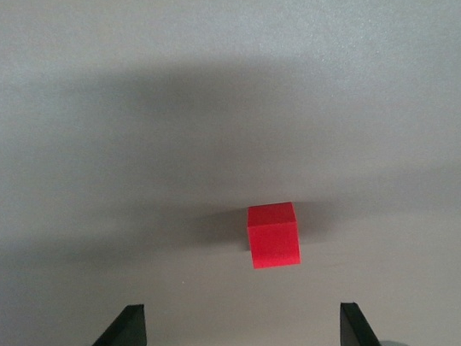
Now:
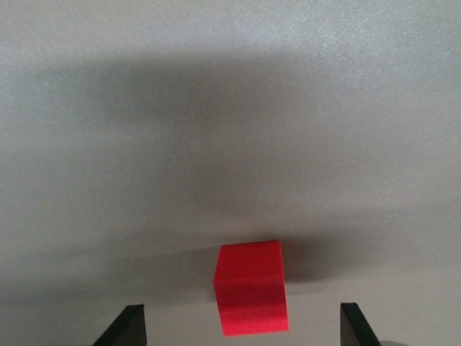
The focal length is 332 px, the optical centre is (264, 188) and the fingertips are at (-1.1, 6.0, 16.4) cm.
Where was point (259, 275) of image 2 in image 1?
[279, 223]
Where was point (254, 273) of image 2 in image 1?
[276, 222]
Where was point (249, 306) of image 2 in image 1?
[273, 245]
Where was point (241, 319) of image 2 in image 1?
[267, 255]
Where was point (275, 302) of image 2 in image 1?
[291, 242]
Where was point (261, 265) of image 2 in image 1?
[280, 217]
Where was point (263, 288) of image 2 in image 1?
[282, 232]
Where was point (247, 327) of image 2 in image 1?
[272, 261]
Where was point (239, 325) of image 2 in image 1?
[266, 260]
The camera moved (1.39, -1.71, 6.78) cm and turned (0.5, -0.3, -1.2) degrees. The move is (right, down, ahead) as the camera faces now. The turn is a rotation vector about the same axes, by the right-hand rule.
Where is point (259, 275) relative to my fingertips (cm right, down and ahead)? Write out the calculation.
Same point in image 1: (279, 223)
Lens distortion: small
Without the rotation = (279, 223) rotated by (-0.5, 0.3, 1.2) degrees = (280, 226)
Parallax in y = 226 - 275 = -49 px
Pixels from centre = 226 - 188 = 38 px
Depth = (focal length · move down - pixels from centre · move ahead) / parallax = (332 · (-1.71) - 38 · 6.78) / (-49) = (-567.72 - 257.64) / (-49) = -825.36 / (-49) = 16.8 cm
Right of the camera = (x - centre x) · depth / focal length = (259 - 264) · 16.8 / 332 = -0.3 cm
Down from the camera = (y - centre y) · depth / focal length = (275 - 188) · 16.8 / 332 = 4.4 cm
Offset = (right, down, depth) - fingertips = (-0.3, 4.4, 16.8) - (-1.1, 6.0, 16.4) = (0.8, -1.6, 0.4) cm
Between the fingers? maybe
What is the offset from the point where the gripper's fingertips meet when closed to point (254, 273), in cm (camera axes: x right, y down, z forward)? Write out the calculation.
Same point in image 1: (276, 222)
Lens distortion: small
Without the rotation = (276, 222) rotated by (-0.5, 0.3, 1.2) degrees = (277, 225)
Parallax in y = 225 - 273 = -48 px
Pixels from centre = 225 - 188 = 37 px
Depth = (focal length · move down - pixels from centre · move ahead) / parallax = (332 · (-1.71) - 37 · 6.78) / (-48) = (-567.72 - 250.86) / (-48) = -818.58 / (-48) = 17.1 cm
Right of the camera = (x - centre x) · depth / focal length = (254 - 264) · 17.1 / 332 = -0.5 cm
Down from the camera = (y - centre y) · depth / focal length = (273 - 188) · 17.1 / 332 = 4.4 cm
Offset = (right, down, depth) - fingertips = (-0.5, 4.4, 17.1) - (-1.1, 6.0, 16.4) = (0.6, -1.6, 0.7) cm
Between the fingers? maybe
